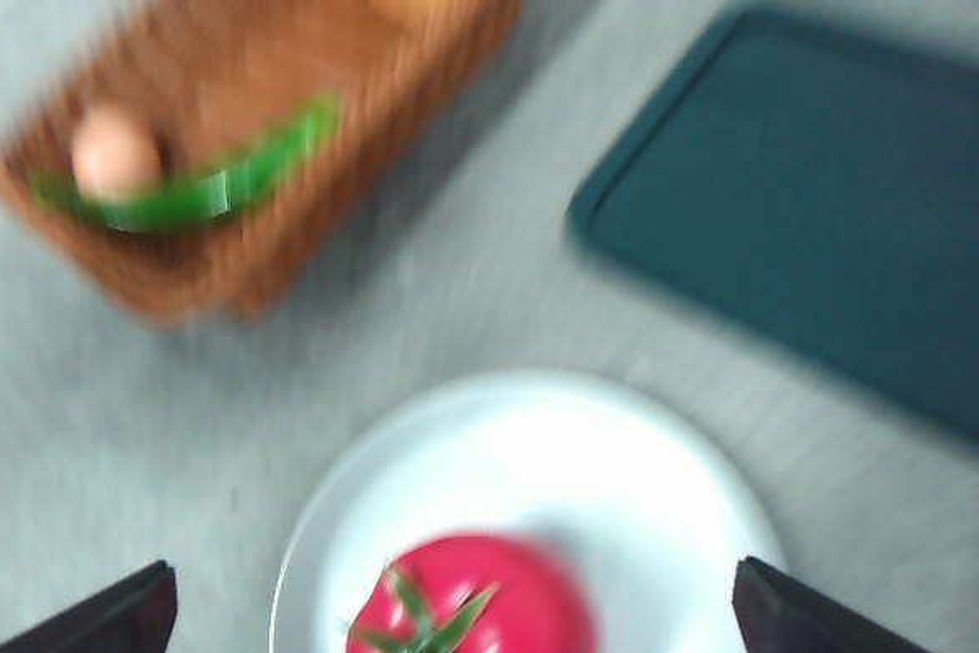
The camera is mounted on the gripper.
<question>Would the tomato near <471, 643> come within reach after the fingertips travel 0.2 metres straight toward it? Write 1 for yes and 0 for no.</question>
<answer>1</answer>
<question>Toward the basket near <214, 71>: must the tomato near <471, 643> shift left or right in the frame?</question>
<answer>left</answer>
<question>The gripper should back off from the plate near <572, 461>; which way should it move sideways?</question>
<answer>left</answer>
<question>Camera-relative depth: does the plate near <572, 461> move closer or farther to get to the basket near <214, 71>?</question>
<answer>farther</answer>
